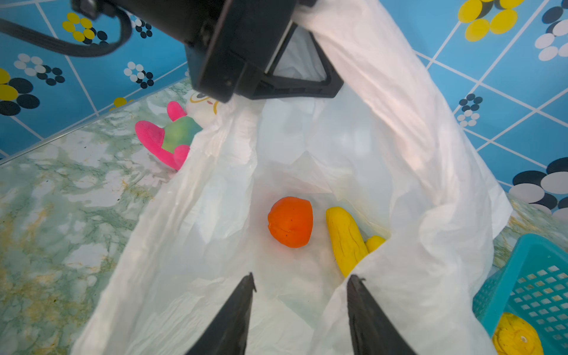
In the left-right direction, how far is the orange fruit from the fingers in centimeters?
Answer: 1.0 to the left
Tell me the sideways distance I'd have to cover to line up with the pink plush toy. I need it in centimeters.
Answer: 22.6 to the left
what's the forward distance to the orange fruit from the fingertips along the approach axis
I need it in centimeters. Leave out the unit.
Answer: 17.4
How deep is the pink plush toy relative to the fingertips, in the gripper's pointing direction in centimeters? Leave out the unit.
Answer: 27.2
